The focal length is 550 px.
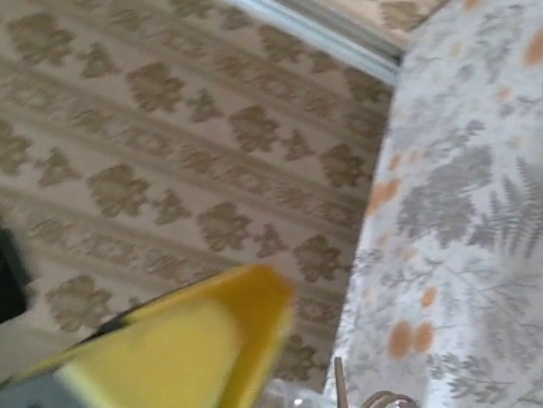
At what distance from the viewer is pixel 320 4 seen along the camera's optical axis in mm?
796

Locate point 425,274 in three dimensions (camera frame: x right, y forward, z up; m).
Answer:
(0.151, 0.527, -0.069)

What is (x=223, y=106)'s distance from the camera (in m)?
0.762

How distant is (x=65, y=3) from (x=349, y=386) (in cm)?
56.7

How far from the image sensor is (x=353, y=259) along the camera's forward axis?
781 millimetres

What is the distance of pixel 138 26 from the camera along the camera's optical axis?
746 mm

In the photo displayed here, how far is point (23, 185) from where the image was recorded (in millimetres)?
668

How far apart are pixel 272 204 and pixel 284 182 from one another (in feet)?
0.113

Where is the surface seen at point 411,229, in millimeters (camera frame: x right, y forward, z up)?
(151, 585, -27)

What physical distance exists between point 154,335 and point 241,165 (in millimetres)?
624

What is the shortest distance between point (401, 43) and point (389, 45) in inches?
0.68

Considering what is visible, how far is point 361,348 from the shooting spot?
59.7 cm

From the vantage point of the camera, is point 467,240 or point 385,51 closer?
point 467,240

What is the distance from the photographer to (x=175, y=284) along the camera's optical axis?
2.290 feet

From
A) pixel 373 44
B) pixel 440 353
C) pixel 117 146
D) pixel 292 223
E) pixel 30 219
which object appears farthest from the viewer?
pixel 373 44

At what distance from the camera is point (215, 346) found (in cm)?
13.9

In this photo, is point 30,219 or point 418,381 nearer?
point 418,381
